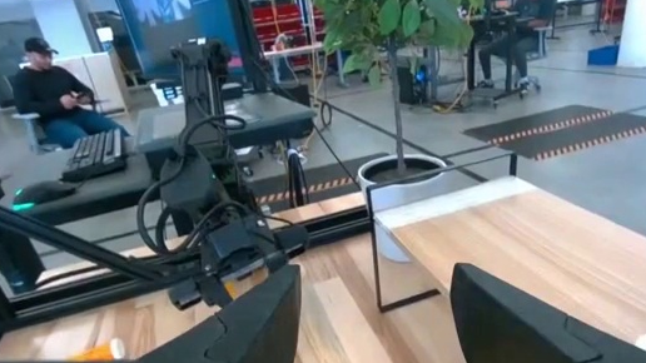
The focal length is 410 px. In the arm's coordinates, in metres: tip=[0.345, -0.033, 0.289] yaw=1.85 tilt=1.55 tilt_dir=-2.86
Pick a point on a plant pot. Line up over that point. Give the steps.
Plant pot: at (399, 190)
Spot straight below the gripper: below the picture
Offset right in the picture ~ 0.050 m
Offset up in the picture ~ 0.427 m
Picture right, in the arm's axes = (cos(yaw), sin(yaw)) = (cos(1.85), sin(1.85)) = (-0.276, 0.961)
Picture up, in the arm's axes = (-sin(yaw), cos(yaw)) = (-0.961, -0.276)
Move = offset right * picture right + offset up * picture up = 0.050 * (-0.276, 0.961) + 0.427 * (-0.961, -0.276) = (-0.424, -0.070) m
Goal = tip + move = (0.345, -0.033) + (-0.424, -0.070) = (-0.079, -0.103) m
Distance to move = sqrt((-0.424)**2 + (-0.070)**2) = 0.430 m
Lined up already (within 0.02 m)? 0.430 >= 0.02, so no
